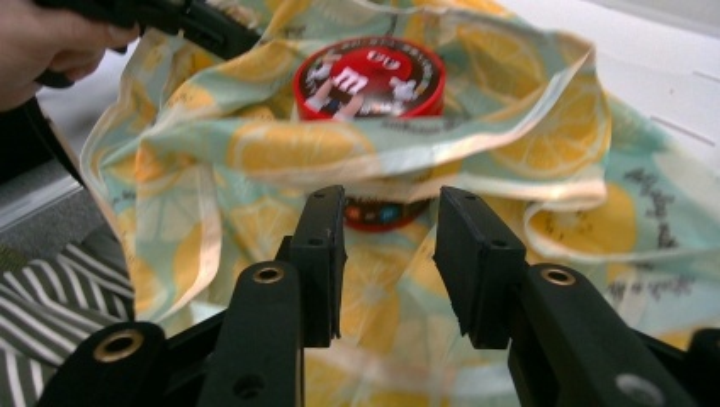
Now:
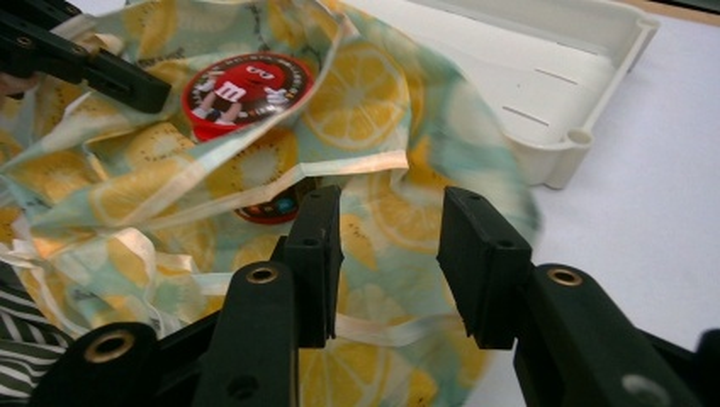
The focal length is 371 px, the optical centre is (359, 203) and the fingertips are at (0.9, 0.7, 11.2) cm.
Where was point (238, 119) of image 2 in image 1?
[358, 115]
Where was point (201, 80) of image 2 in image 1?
[314, 65]
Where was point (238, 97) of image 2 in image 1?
[359, 88]
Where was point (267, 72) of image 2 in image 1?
[392, 59]
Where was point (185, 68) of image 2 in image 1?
[295, 51]
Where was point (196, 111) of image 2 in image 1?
[308, 102]
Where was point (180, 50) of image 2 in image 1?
[303, 28]
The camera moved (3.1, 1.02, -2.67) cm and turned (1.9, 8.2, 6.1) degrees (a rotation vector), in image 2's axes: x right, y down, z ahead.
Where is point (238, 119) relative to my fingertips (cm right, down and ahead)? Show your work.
In image 1: (358, 115)
Lens distortion: small
Without the rotation = (358, 115) rotated by (-1.9, -8.2, -6.1) degrees = (296, 130)
Disparity in x = 296 - 238 = 58 px
Pixels from centre = 296 - 359 = -63 px
Depth = (focal length · move right - pixels from centre · move ahead) / disparity = (371 · 3.1 - (-63) · (-2.67)) / 58 = (1150.1 - 168.21) / 58 = 981.89 / 58 = 16.9 cm
Right of the camera = (x - centre x) · depth / focal length = (238 - 359) · 16.9 / 371 = -5.5 cm
Down from the camera = (y - centre y) · depth / focal length = (119 - 203) · 16.9 / 371 = -3.8 cm
From the fingertips = (right, down, depth) - fingertips = (-5.5, -3.8, 16.9) - (0.9, 0.7, 11.2) = (-6.4, -4.5, 5.7) cm
Between the fingers? no
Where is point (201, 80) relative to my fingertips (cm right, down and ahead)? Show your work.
In image 1: (314, 65)
Lens distortion: small
Without the rotation = (314, 65) rotated by (-1.9, -8.2, -6.1) degrees = (245, 83)
Disparity in x = 245 - 201 = 44 px
Pixels from centre = 245 - 359 = -114 px
Depth = (focal length · move right - pixels from centre · move ahead) / disparity = (371 · 3.1 - (-114) · (-2.67)) / 44 = (1150.1 - 304.38) / 44 = 845.72 / 44 = 19.2 cm
Right of the camera = (x - centre x) · depth / focal length = (201 - 359) · 19.2 / 371 = -8.2 cm
Down from the camera = (y - centre y) · depth / focal length = (80 - 203) · 19.2 / 371 = -6.4 cm
From the fingertips = (right, down, depth) - fingertips = (-8.2, -6.4, 19.2) - (0.9, 0.7, 11.2) = (-9.1, -7.1, 8.0) cm
Between the fingers? no
